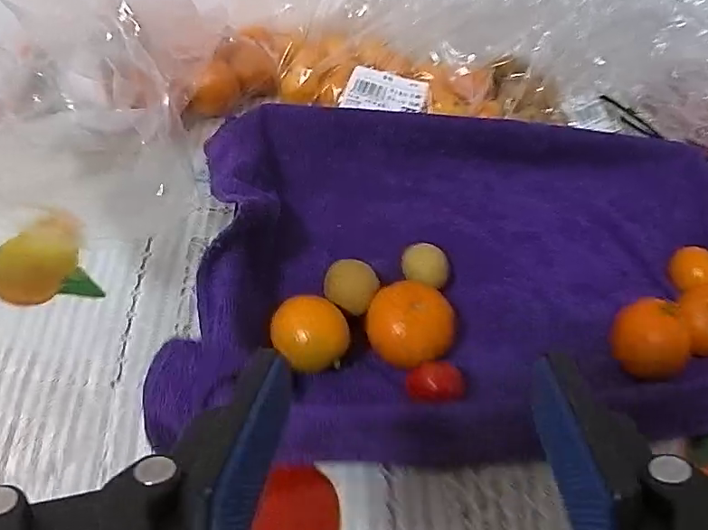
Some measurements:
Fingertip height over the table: 0.112 metres.
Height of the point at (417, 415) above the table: 0.036 metres.
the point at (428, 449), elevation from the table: 0.017 metres.
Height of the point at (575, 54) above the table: 0.057 metres.
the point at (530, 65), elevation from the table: 0.045 metres.
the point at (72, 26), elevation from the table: 0.116 metres.
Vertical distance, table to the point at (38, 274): 0.000 metres.
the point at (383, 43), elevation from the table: 0.040 metres.
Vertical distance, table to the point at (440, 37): 0.049 metres.
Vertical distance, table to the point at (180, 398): 0.039 metres.
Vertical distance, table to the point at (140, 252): 0.000 metres.
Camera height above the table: 0.225 metres.
